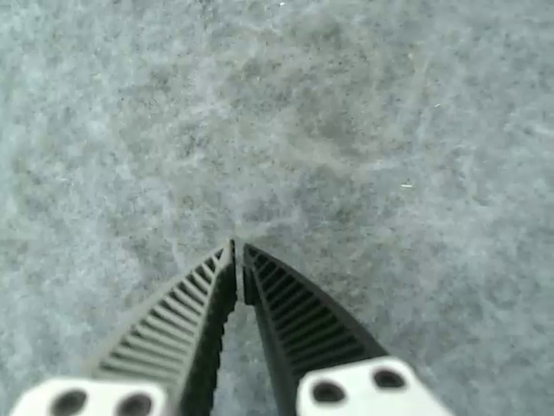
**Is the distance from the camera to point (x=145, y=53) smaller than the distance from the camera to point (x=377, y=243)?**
No.

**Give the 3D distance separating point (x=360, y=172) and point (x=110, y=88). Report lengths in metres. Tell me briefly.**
It comes to 0.116 m.

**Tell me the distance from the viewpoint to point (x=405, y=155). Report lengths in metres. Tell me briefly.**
I'd say 0.162 m.

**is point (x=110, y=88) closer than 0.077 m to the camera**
No.

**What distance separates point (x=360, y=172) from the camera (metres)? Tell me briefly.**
Roughly 0.162 m.

